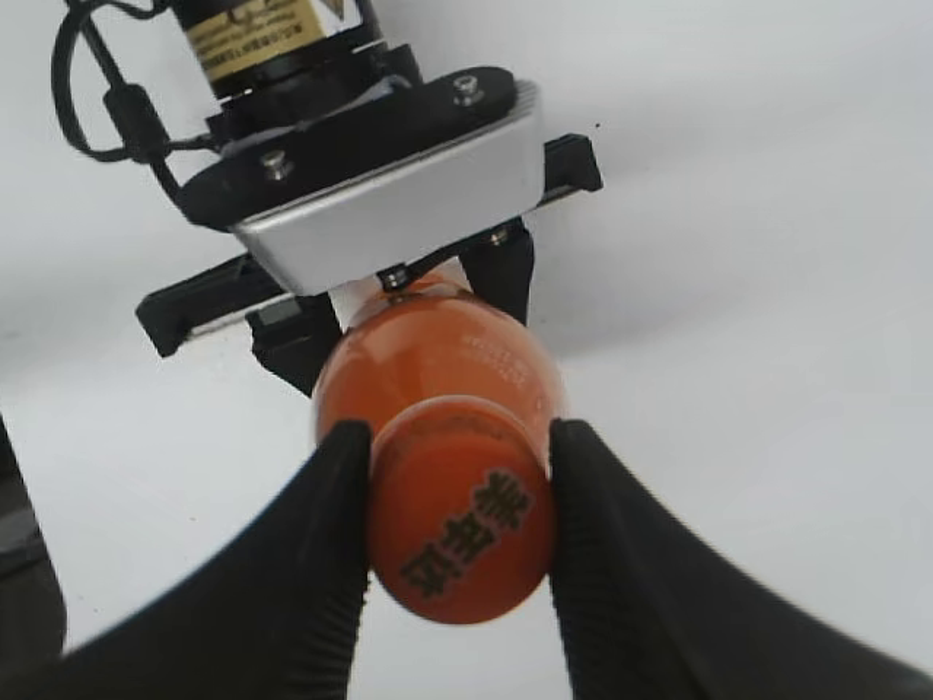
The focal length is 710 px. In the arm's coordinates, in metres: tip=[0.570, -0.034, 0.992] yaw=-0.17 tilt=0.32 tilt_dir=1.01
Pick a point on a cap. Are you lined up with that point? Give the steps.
Cap: pixel (459, 530)
Going straight down, the gripper lands at: (463, 472)
Offset right in the picture ≈ -0.004 m
Offset up in the picture ≈ -0.003 m
Picture right, in the arm's axes = (cos(yaw), sin(yaw)) = (cos(-0.17), sin(-0.17)) = (0.986, -0.169)
Picture up, in the arm's axes = (-sin(yaw), cos(yaw)) = (0.169, 0.986)
Move = offset right × picture right + offset up × picture up = -0.004 × (0.986, -0.169) + (-0.003) × (0.169, 0.986) = (-0.004, -0.002) m
New position = tip + move = (0.570, -0.034) + (-0.004, -0.002) = (0.566, -0.036) m
Distance to move = √((-0.004)² + (-0.002)²) = 0.004 m
Lined up (within 0.02 m)? 0.004 < 0.02, so yes
